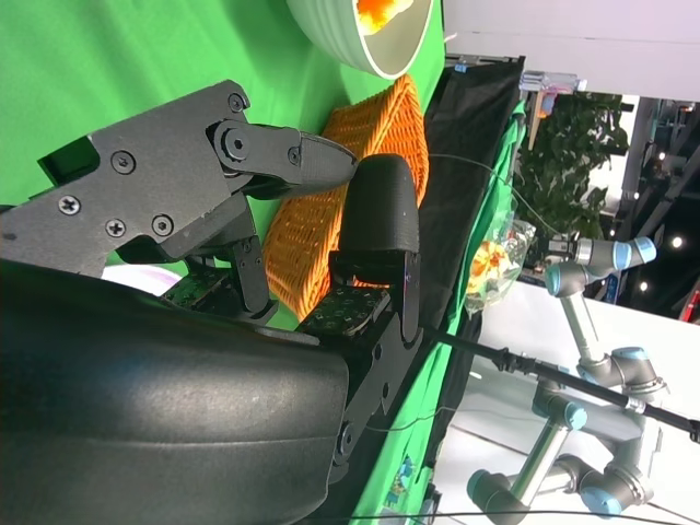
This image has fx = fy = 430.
Please tell me whether the spot at pixel (663, 224) or the spot at pixel (494, 331) is farther from the camera. Answer: The spot at pixel (663, 224).
Of the two, the spot at pixel (550, 329) and the spot at pixel (432, 223), which one is farther back? Answer: The spot at pixel (550, 329).
Depth-wise, the spot at pixel (617, 220) or the spot at pixel (430, 328): which comes first? Answer: The spot at pixel (430, 328).
Camera distance of the spot at pixel (639, 193)? Answer: 14.8 feet.
